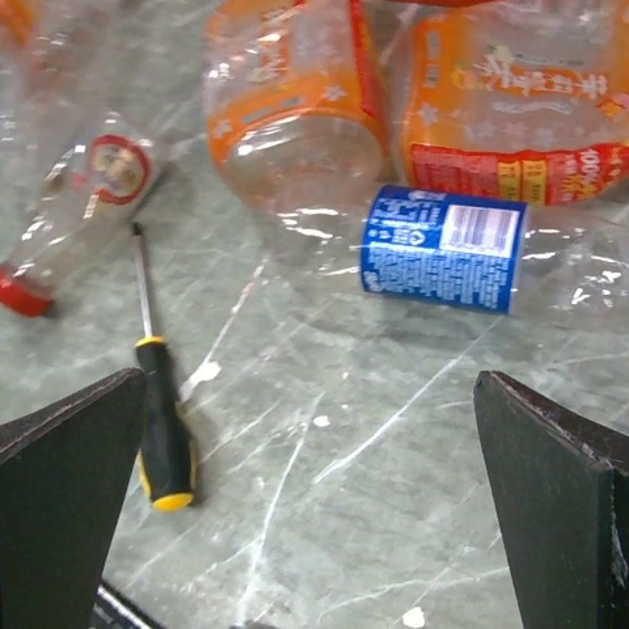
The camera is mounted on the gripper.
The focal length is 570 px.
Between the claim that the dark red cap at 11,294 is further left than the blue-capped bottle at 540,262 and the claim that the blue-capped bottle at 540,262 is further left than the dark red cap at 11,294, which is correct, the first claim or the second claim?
The first claim

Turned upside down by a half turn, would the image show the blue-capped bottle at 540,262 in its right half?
No

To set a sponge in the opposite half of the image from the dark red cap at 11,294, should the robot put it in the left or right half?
Right

